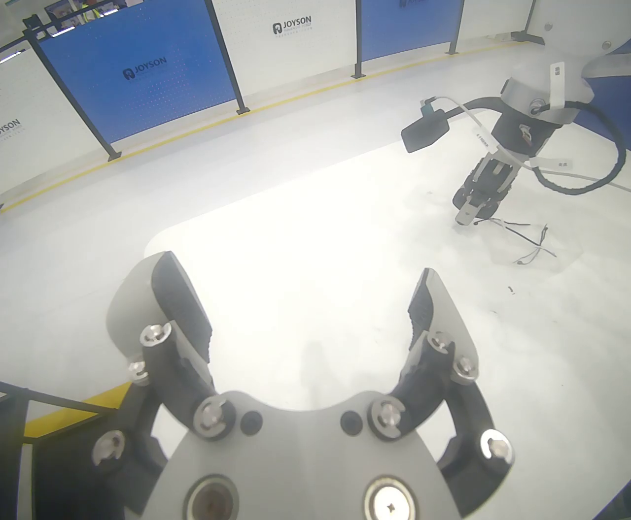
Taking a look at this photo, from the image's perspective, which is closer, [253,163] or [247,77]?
[253,163]

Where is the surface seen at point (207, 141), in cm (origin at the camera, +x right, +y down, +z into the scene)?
(-97.8, -117.5, 229.4)

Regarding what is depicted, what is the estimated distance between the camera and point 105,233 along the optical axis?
167.8 cm

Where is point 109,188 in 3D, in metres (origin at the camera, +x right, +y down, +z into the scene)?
(-1.783, -0.642, 2.051)

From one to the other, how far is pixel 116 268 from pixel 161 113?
1792 millimetres

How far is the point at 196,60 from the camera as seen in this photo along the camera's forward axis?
211.6 cm

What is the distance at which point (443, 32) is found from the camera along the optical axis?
263.8 cm

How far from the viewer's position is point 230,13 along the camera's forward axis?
1.939 meters

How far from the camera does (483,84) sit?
7.226 feet

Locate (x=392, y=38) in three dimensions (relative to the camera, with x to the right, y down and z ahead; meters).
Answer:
(0.974, -2.523, 2.533)

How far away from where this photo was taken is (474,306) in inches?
11.35

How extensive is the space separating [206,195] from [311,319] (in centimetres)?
172.0

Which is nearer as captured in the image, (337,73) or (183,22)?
(183,22)

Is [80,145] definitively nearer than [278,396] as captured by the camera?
No

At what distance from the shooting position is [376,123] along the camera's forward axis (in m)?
2.010

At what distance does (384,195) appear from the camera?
43.4 centimetres

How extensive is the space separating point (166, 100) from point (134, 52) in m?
0.444

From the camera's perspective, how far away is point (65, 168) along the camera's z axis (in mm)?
2305

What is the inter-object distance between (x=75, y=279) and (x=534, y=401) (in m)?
2.119

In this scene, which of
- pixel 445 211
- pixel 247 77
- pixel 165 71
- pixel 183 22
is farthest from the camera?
pixel 247 77

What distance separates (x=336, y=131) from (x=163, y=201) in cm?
152.6

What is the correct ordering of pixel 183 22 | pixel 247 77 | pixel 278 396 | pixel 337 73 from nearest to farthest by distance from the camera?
1. pixel 278 396
2. pixel 183 22
3. pixel 247 77
4. pixel 337 73

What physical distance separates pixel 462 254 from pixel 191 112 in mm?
2963
